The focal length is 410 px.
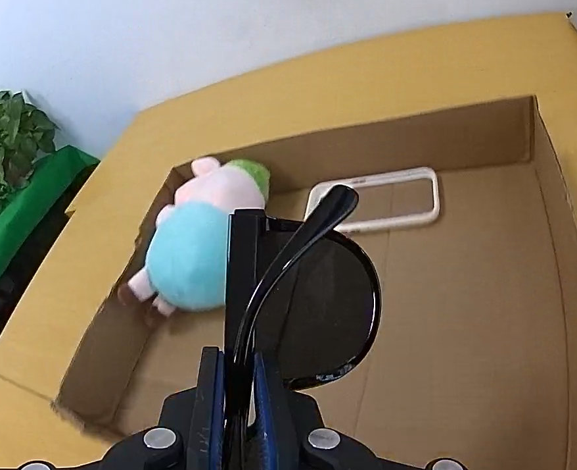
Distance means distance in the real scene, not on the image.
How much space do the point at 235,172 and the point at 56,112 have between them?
99.0 cm

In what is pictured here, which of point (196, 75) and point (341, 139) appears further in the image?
point (196, 75)

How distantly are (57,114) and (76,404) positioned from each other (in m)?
1.075

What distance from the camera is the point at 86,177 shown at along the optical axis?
1.238m

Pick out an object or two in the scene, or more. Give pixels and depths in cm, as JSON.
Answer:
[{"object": "white phone case", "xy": [395, 209], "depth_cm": 40.7}, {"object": "cardboard box", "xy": [560, 298], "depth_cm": 27.6}, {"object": "fuzzy teal-and-pink plush", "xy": [198, 252], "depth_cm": 36.2}]

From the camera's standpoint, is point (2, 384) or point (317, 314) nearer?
point (317, 314)

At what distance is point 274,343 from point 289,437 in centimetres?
5.2

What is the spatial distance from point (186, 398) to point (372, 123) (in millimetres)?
361

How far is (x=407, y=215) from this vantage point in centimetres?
39.5

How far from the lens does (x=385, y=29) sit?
727 millimetres

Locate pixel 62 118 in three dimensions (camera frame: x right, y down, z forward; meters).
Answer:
(-0.705, -0.381, 1.104)

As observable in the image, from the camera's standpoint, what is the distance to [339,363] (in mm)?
131

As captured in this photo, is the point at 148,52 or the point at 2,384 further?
the point at 148,52

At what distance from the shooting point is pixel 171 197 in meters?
0.489

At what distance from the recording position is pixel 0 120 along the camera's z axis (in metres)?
0.967

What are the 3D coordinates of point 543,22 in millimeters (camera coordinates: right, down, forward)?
(484, -388, 560)

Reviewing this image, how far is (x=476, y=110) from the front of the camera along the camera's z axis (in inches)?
13.86

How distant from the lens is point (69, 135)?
3.796ft
